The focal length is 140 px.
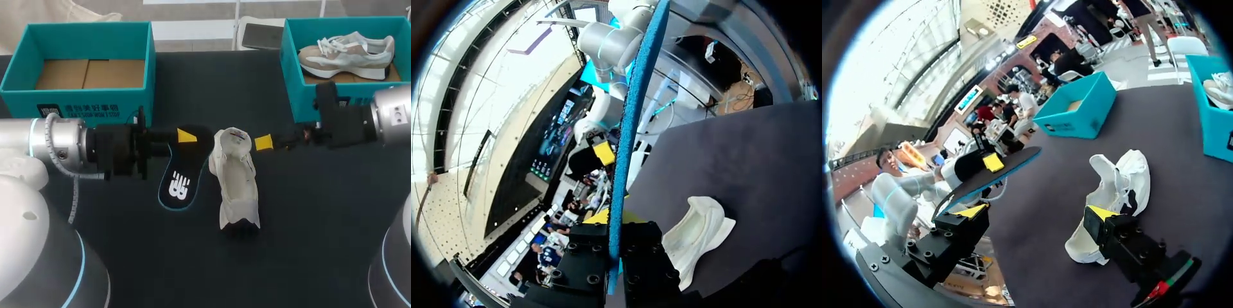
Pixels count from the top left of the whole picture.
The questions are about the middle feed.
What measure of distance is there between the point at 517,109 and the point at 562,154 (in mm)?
2921

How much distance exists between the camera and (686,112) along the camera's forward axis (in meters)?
2.311

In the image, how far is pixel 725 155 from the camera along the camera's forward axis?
0.991 feet

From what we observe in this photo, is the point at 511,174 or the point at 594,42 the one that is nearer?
the point at 594,42

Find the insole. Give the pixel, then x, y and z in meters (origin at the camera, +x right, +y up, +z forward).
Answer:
(626,161), at (0.005, -0.002, 0.062)

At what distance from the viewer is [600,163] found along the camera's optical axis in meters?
0.329

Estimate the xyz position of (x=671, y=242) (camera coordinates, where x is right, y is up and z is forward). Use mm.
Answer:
(120, -181, 230)

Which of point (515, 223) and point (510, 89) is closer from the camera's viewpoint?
point (510, 89)

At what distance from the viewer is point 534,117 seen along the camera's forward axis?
483.8cm

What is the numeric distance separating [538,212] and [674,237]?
23.785 feet

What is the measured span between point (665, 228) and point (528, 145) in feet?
20.836

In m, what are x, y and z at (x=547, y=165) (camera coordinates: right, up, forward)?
(-3.251, -0.391, 5.928)

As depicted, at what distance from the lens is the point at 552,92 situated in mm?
5033

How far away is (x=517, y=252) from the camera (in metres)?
3.676

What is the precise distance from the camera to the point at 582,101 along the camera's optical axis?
5.834 meters

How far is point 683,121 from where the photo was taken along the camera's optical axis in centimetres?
243.6

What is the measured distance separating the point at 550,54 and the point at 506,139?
12.250 ft
